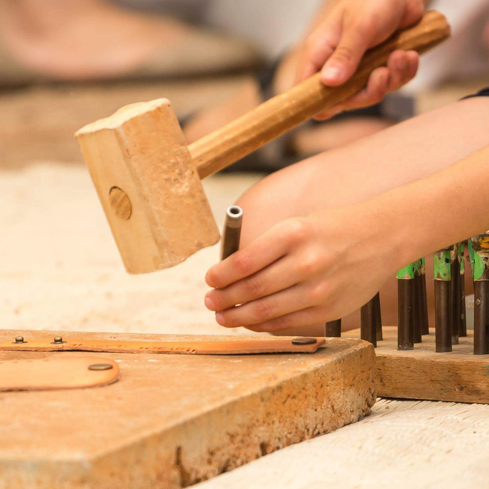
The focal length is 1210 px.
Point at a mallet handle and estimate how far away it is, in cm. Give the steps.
Position in the image: (305, 100)
Opposite edges: (194, 163), (446, 22)
Size in the image = sqrt((446 - 194)**2 + (163 - 22)**2) = 289 px
Actual size ~ 23.8 cm
Depth = focal length * actual size / size in the image = 1210 * 23.8 / 289 = 99.6 cm
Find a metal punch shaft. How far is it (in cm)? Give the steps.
Position in the image: (443, 300)
Opposite edges: (443, 249), (443, 352)
Size in the image = 352 - 249 = 103 px
Actual size ~ 7.8 cm
Depth = focal length * actual size / size in the image = 1210 * 7.8 / 103 = 91.6 cm
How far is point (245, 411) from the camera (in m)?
0.742
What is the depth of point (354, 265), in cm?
82.3
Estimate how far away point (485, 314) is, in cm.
90.1
